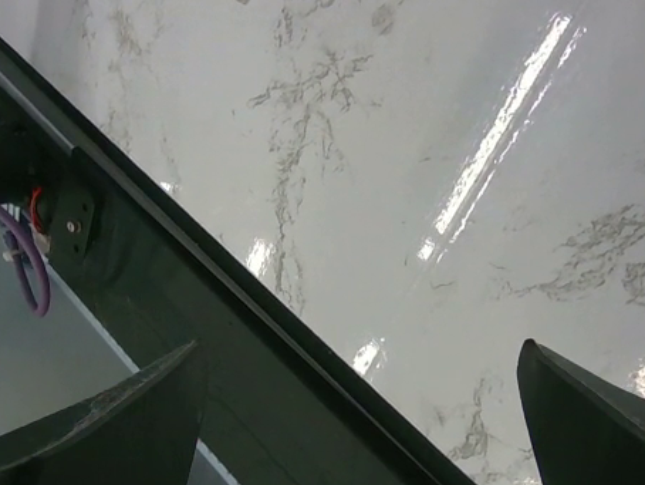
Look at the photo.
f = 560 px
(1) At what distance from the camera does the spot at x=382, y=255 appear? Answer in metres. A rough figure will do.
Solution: 0.29 metres
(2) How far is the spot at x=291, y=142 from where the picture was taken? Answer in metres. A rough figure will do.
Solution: 0.31 metres
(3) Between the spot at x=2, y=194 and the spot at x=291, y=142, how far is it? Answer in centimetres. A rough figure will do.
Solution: 27 centimetres
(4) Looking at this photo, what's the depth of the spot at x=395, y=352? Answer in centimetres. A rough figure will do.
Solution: 29 centimetres
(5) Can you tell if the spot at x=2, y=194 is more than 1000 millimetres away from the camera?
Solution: No
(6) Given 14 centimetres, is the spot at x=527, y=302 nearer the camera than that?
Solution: No
